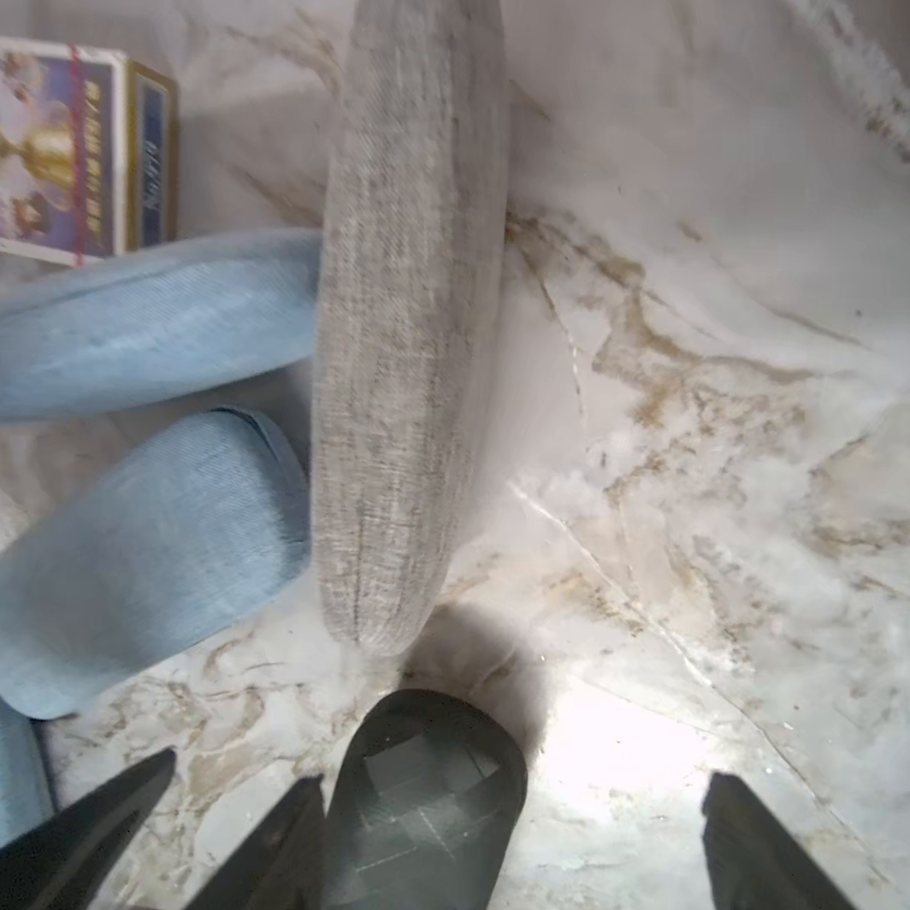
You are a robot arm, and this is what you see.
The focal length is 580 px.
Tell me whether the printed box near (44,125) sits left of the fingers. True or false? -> True
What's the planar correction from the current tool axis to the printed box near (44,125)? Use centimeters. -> Left: 15.1 cm / up: 10.0 cm
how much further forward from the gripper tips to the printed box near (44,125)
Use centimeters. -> Around 14.4 cm
